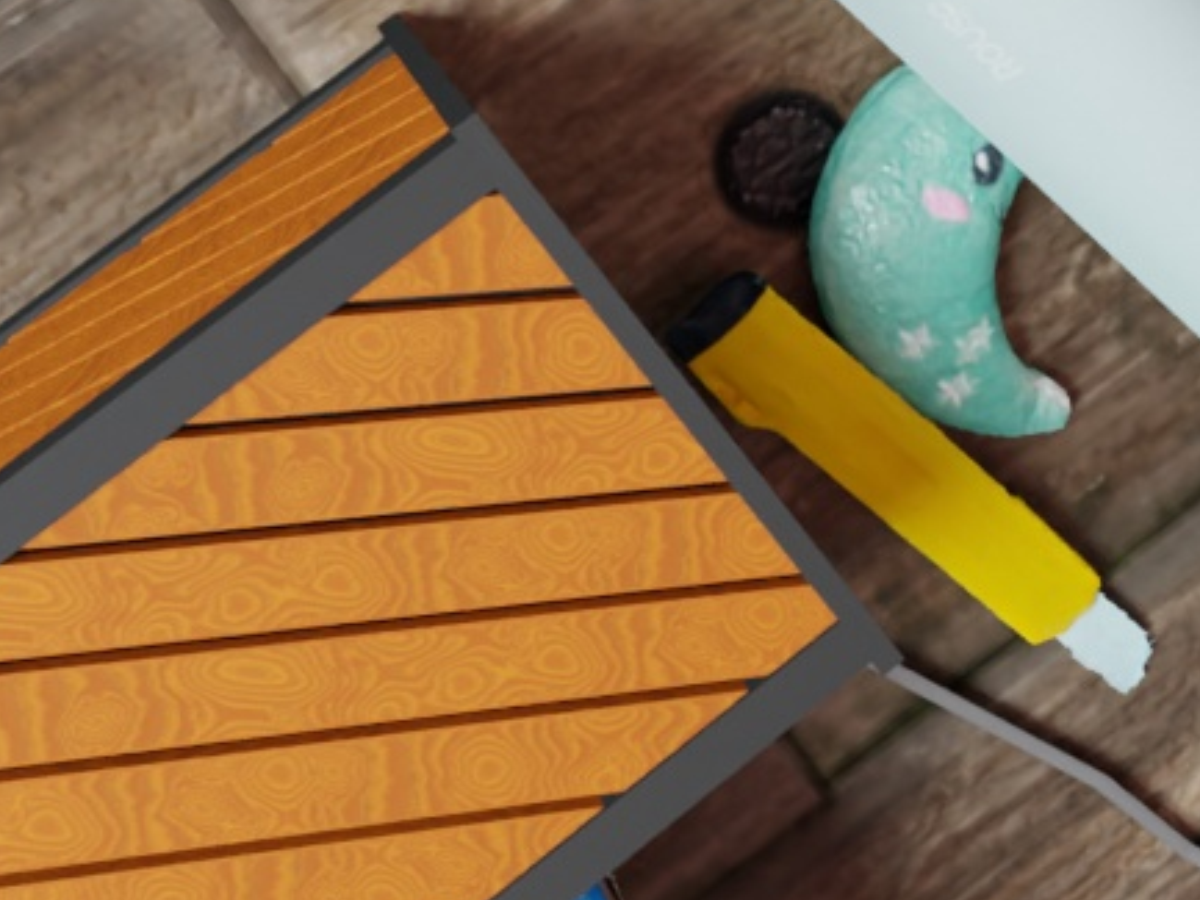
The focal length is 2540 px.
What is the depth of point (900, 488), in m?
0.62
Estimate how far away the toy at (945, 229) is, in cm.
62.5
